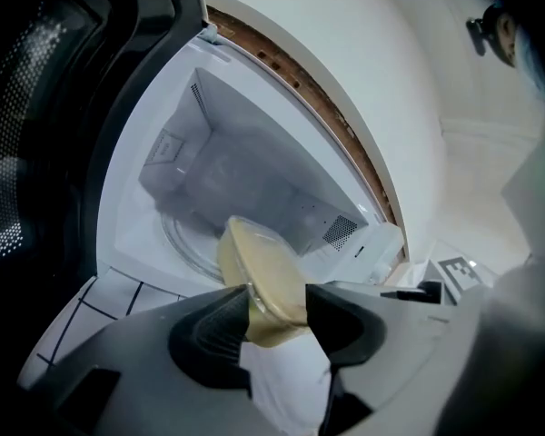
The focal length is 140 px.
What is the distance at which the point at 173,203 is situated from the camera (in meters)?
0.231

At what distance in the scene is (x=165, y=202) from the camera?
0.207m

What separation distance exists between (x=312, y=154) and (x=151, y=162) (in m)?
0.210

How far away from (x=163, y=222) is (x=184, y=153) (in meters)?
0.179

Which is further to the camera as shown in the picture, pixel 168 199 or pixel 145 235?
pixel 168 199

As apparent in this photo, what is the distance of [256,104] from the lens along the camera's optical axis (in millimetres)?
88

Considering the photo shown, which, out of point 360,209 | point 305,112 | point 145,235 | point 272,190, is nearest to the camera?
point 305,112

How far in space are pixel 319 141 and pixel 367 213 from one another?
0.435 ft

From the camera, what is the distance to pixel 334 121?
0.562m

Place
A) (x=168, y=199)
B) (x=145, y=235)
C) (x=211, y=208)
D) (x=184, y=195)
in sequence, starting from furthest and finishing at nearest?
(x=211, y=208)
(x=184, y=195)
(x=168, y=199)
(x=145, y=235)

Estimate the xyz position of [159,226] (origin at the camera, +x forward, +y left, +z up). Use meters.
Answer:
(0.156, 0.154, -0.012)

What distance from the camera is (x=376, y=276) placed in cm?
20.0

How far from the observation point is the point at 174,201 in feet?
0.782

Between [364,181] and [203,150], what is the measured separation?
13.54 inches

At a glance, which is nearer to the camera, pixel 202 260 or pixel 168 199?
pixel 202 260

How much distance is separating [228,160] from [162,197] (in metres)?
0.196

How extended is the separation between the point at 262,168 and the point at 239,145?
0.088m

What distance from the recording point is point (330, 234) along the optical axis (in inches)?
9.76

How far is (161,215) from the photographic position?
17.4cm

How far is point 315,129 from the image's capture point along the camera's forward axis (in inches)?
4.30

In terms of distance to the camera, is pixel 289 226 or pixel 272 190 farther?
pixel 272 190

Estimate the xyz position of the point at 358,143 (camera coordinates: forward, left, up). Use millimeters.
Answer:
(650, -488, 429)

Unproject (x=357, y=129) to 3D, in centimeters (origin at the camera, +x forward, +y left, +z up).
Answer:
(54.4, -41.8, 43.8)
